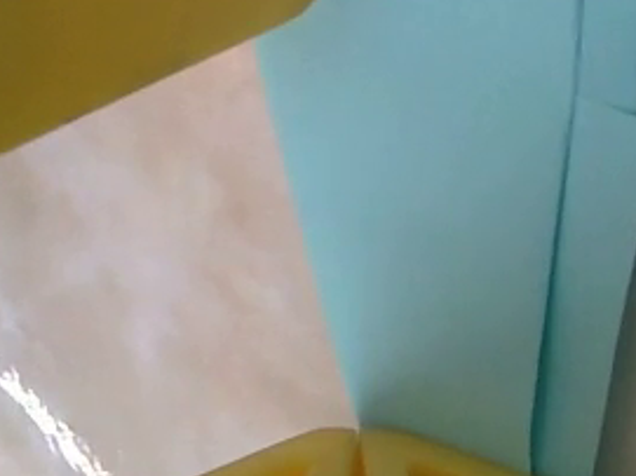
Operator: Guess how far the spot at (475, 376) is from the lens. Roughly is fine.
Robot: About 8 cm.
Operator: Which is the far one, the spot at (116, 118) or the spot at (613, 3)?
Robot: The spot at (116, 118).
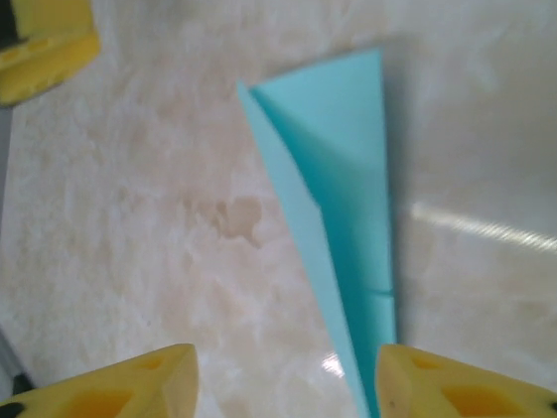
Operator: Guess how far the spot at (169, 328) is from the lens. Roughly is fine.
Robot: About 27 cm.
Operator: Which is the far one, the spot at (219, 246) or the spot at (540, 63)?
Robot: The spot at (219, 246).
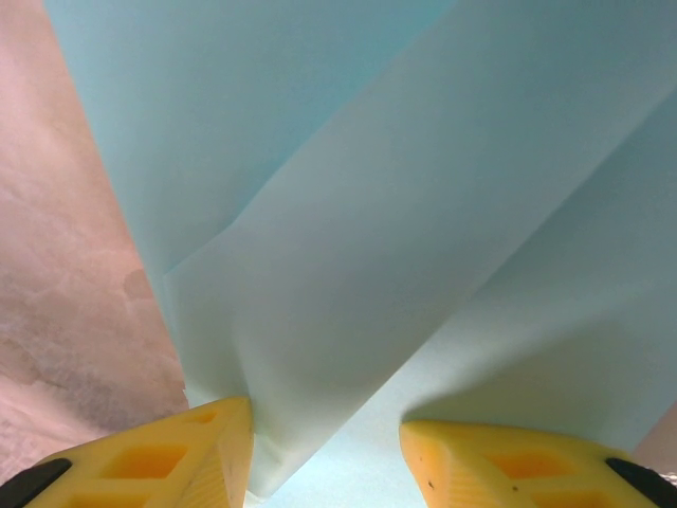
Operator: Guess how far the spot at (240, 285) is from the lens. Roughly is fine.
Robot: About 7 cm.
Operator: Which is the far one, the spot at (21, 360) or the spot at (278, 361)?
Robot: The spot at (21, 360).
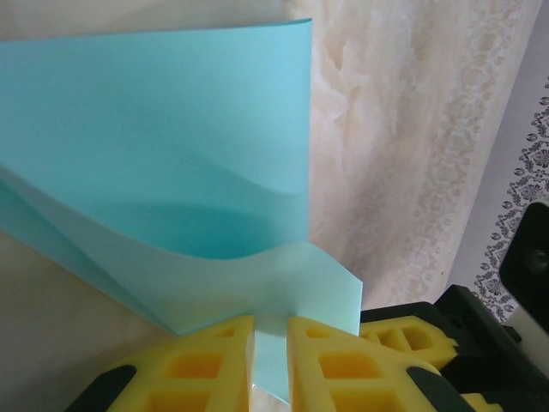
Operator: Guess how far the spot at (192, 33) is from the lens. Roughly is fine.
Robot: About 6 cm.
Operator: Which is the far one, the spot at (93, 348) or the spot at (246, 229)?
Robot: The spot at (246, 229).
